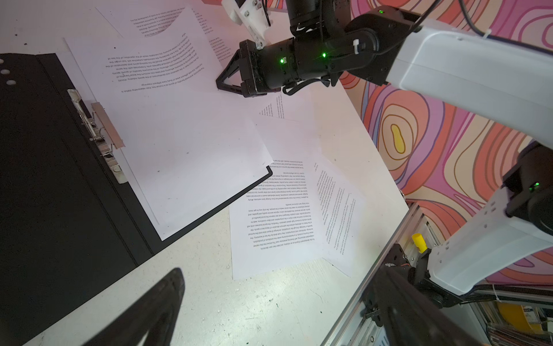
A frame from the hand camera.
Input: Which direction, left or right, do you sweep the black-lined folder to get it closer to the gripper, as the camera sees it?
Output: Right.
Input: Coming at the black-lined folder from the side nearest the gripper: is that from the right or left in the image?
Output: Right.
